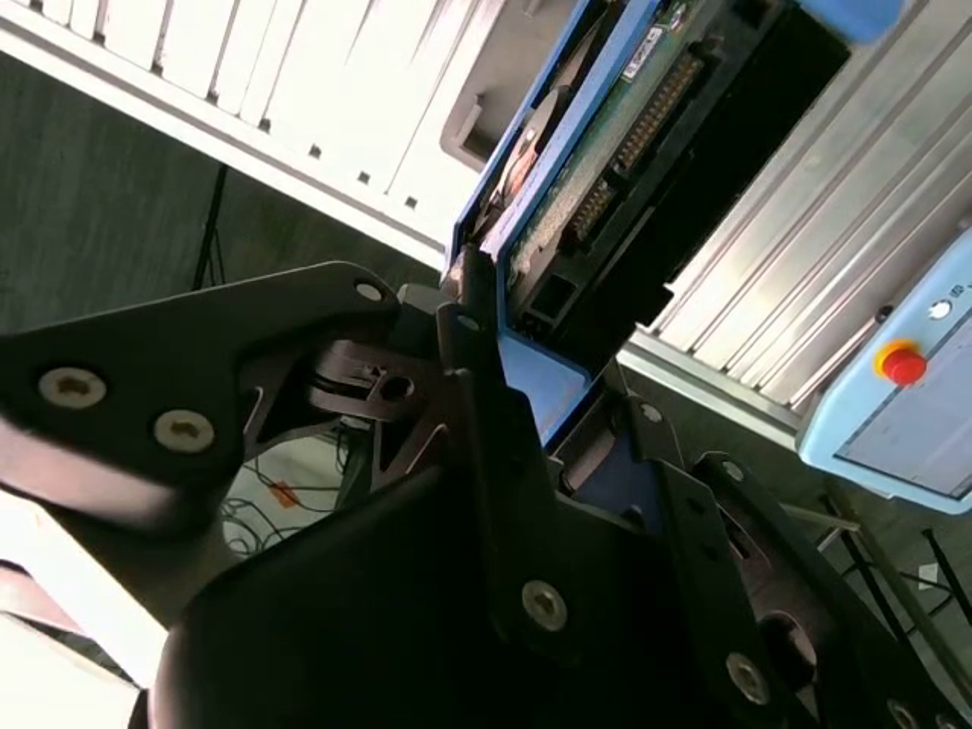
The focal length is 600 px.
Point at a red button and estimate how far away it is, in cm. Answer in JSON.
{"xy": [904, 365], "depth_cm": 47.6}
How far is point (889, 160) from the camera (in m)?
0.449
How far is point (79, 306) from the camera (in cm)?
144.5
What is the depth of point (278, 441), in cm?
10.1
